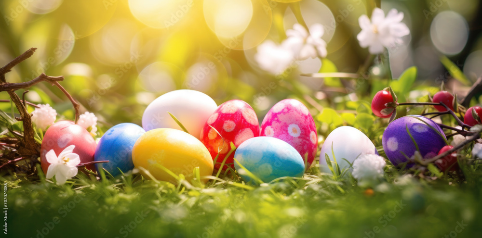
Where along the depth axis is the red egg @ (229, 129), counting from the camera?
I'd say 10.8 in.
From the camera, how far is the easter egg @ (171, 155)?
The easter egg @ (171, 155) sits about 9.5 in away.
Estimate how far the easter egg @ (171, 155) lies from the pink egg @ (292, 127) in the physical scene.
Approximately 3.7 in.
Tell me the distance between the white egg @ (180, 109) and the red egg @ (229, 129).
About 1.9 in.
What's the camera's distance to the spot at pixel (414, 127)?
The spot at pixel (414, 127) sits about 9.9 in away.
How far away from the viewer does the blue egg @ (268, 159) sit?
Looks like 9.6 in.
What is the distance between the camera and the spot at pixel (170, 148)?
The spot at pixel (170, 148) sits about 9.6 in away.
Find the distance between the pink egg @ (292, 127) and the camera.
Somewhere near 10.9 in.
